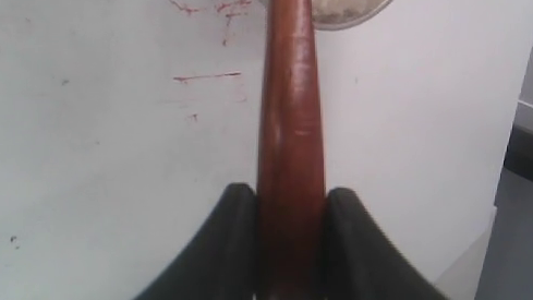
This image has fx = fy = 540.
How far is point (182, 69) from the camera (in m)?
0.282
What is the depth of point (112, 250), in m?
0.288
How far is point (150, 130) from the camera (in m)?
0.280
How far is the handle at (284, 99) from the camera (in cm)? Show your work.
Real span ≈ 1.2 cm
Edges: (262, 99), (319, 100)
Apparent span = sqrt((319 - 262)^2 + (100 - 99)^2) = 57 px
Depth = focal length * real span / apparent span = 540 * 1.2 / 57 = 11.4 cm
